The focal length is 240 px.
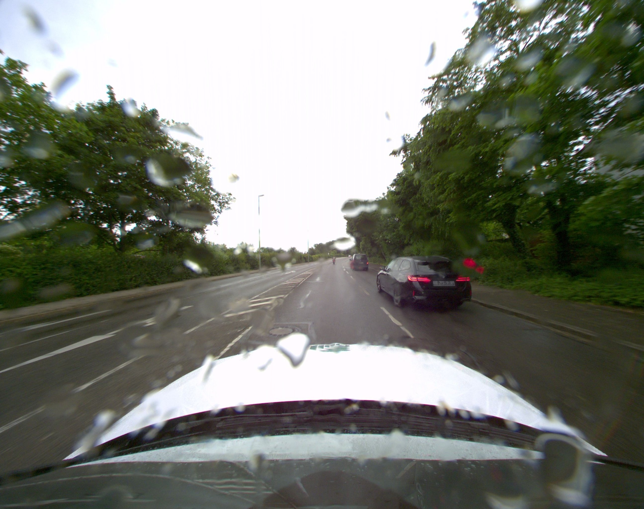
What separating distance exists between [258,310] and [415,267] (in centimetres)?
447

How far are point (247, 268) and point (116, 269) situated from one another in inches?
726

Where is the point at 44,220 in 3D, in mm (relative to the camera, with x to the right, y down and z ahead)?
(-14307, -1628, 12216)

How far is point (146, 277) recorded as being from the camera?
48.1 ft

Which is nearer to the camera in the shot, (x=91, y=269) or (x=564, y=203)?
(x=564, y=203)

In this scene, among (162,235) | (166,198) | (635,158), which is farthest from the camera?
(162,235)

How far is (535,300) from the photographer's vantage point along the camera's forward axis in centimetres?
723

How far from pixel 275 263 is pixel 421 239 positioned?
1128 inches

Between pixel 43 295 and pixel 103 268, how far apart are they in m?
2.63

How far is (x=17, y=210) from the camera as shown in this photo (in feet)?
35.2

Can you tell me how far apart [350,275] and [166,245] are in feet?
47.2

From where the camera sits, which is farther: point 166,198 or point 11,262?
point 166,198

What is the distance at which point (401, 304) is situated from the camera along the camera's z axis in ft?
22.4

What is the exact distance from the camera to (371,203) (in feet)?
118

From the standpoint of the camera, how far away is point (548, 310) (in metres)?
6.07

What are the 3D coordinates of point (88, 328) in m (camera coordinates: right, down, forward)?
(-5.85, 1.82, 5.90)

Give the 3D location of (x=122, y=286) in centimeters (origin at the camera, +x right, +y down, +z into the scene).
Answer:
(-1128, 183, 1333)

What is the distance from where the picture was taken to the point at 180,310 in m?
7.41

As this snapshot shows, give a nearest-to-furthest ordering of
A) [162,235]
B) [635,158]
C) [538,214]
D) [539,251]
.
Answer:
[635,158], [538,214], [539,251], [162,235]

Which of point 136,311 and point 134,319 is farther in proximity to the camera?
point 136,311

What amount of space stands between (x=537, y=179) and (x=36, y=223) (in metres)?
20.6

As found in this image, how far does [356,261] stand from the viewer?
25.5 metres

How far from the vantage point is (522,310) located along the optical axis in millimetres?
6214
